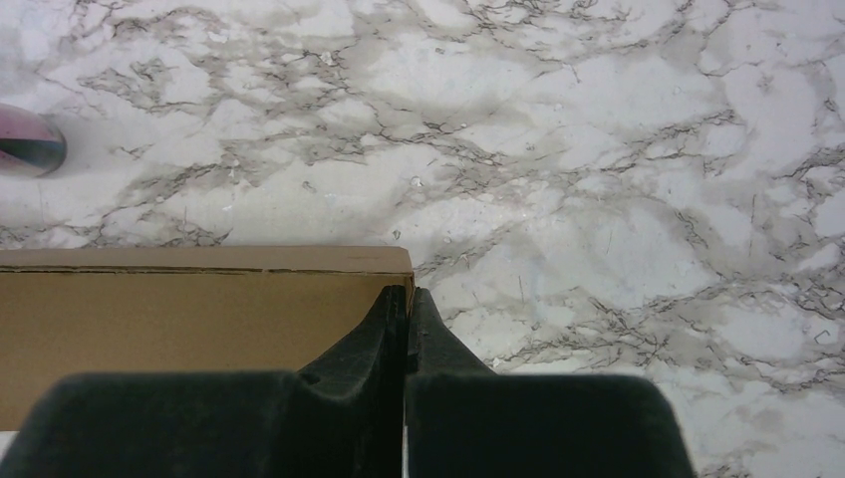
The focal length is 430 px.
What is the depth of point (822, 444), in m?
0.376
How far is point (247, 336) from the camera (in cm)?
18.4
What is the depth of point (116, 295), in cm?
18.1
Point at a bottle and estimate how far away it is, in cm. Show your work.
Location: (33, 144)
Opposite edges: (33, 114), (33, 176)
Size in the image = 176 - 114 = 62 px
True size: about 4.5 cm
Depth = focal length * true size / size in the image = 430 * 4.5 / 62 = 31.2 cm
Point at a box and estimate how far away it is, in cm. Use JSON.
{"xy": [194, 309], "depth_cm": 18.3}
